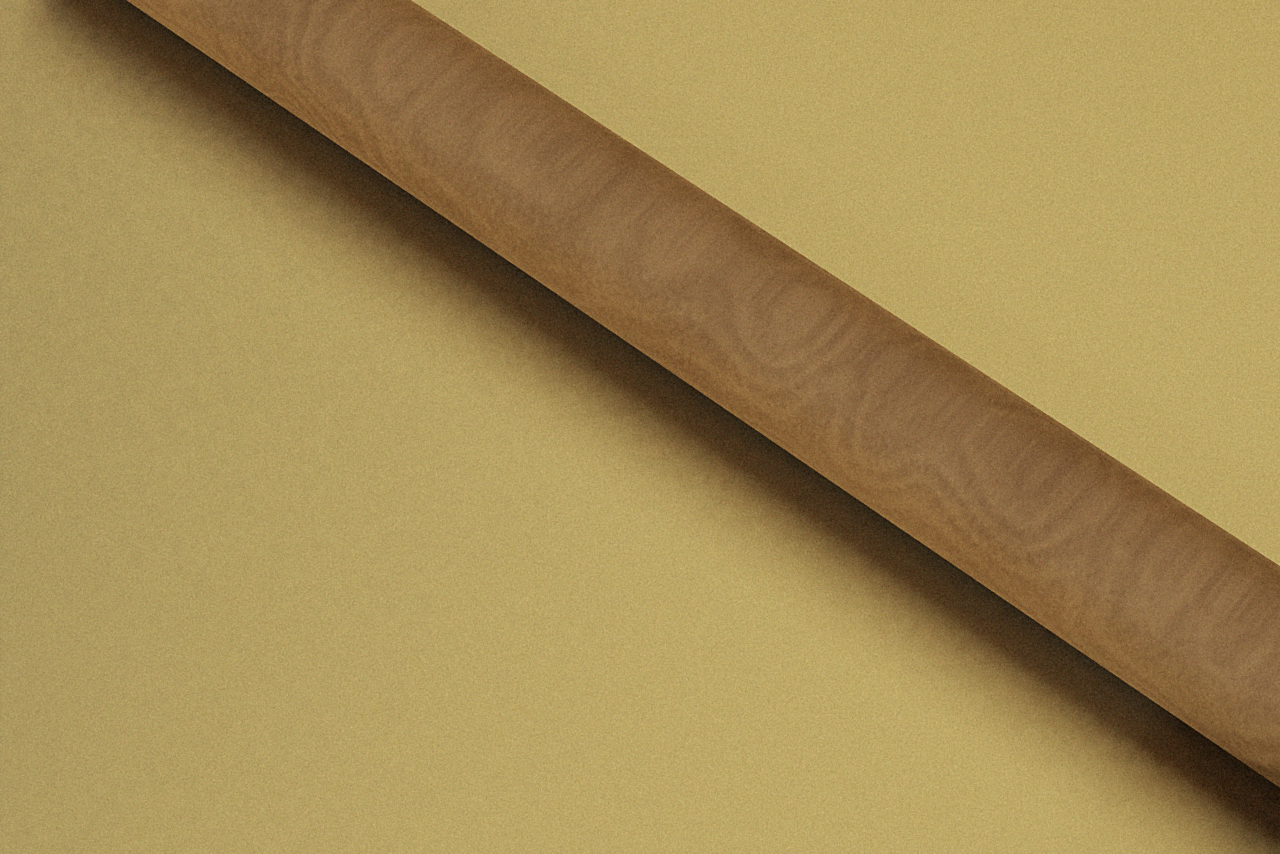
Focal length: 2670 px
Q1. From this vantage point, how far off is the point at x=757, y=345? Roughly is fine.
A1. The camera is 38 cm from the point at x=757, y=345.

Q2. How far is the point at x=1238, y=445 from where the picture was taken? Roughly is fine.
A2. 40 cm or so.

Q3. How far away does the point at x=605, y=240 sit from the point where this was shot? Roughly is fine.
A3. The depth is 39 cm.

